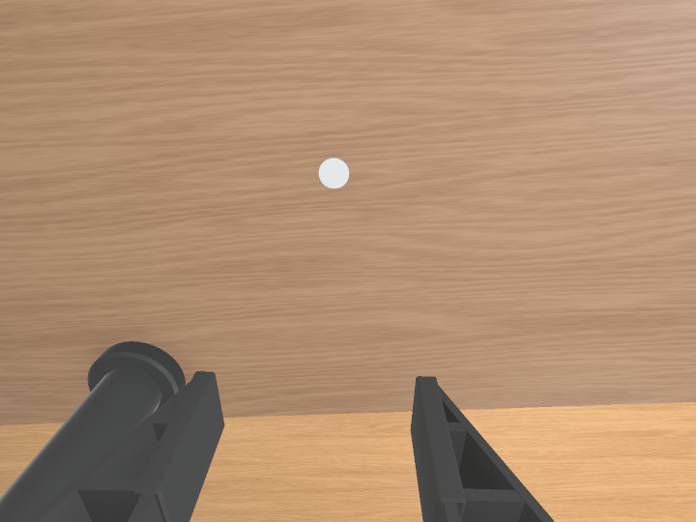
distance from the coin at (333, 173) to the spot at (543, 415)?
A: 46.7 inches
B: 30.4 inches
A
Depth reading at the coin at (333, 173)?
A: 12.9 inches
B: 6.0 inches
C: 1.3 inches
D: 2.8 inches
A
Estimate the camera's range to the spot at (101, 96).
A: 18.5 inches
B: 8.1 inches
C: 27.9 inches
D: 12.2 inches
D
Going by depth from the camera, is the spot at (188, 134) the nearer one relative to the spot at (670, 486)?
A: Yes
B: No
A
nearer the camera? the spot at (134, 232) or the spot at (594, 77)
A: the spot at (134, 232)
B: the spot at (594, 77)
B
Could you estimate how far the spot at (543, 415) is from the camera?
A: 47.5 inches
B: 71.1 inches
A
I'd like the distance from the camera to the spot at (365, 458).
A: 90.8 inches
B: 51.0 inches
B
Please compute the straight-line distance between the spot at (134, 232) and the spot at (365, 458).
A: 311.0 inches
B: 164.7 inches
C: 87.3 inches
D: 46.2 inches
D
